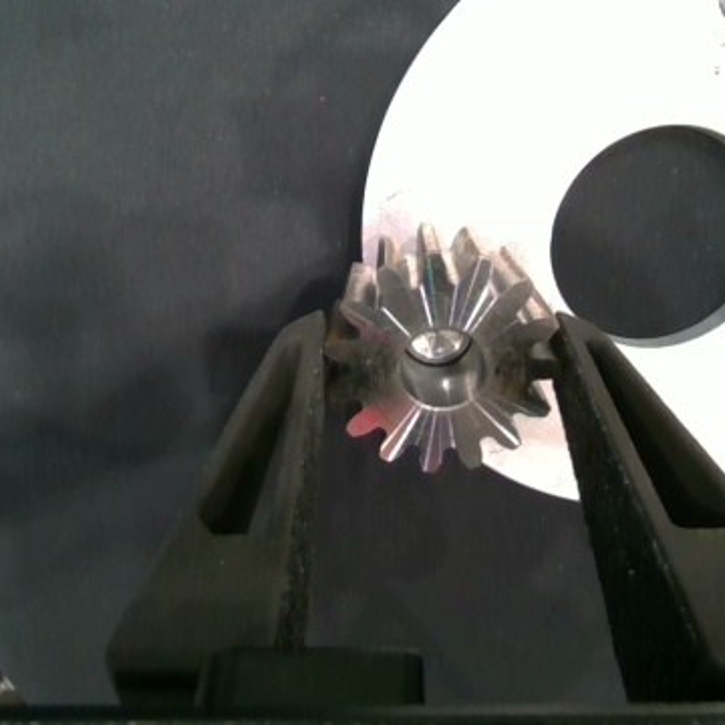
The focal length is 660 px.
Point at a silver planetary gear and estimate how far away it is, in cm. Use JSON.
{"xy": [446, 321], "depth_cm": 11.3}
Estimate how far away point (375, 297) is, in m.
0.117
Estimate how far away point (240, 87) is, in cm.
14.9
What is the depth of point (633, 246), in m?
0.154
